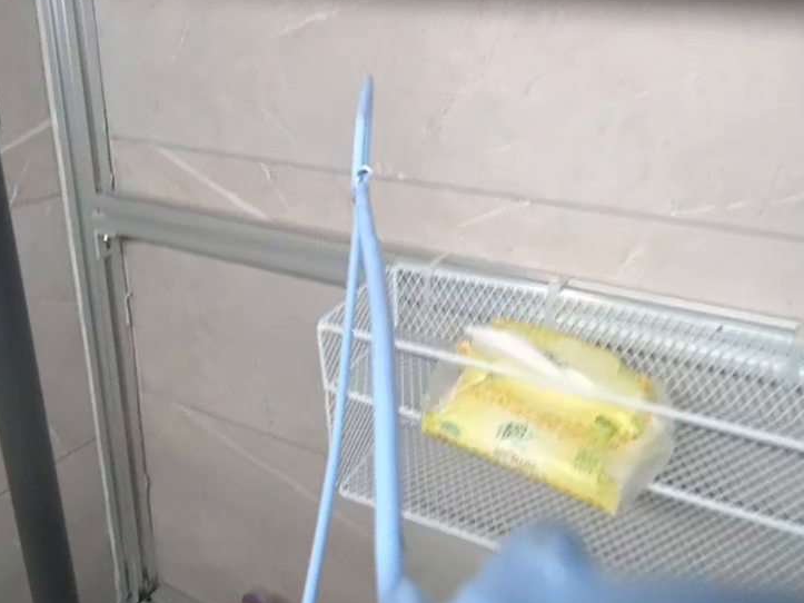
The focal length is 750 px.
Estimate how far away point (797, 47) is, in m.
0.42
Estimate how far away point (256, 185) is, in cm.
64.8
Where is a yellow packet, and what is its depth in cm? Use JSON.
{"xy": [549, 417], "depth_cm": 42.4}
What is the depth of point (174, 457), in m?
0.81
